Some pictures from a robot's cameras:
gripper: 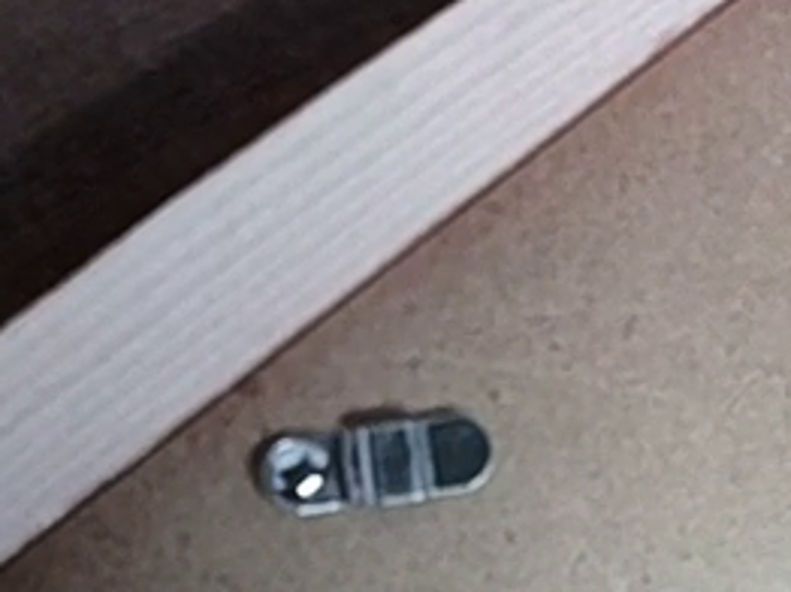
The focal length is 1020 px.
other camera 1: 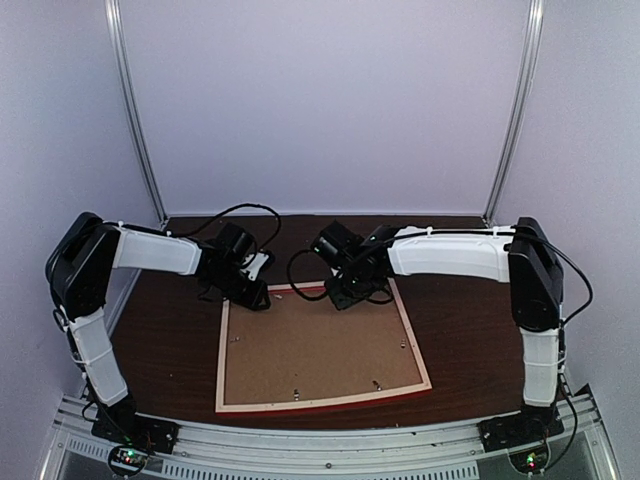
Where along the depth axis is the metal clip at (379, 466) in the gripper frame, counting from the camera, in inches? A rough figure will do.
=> Measured from the camera, the metal clip at (379, 466) in the gripper frame is 4 inches away.
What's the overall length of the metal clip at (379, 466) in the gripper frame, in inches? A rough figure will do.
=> In real life, the metal clip at (379, 466) in the gripper frame is about 1 inch long.
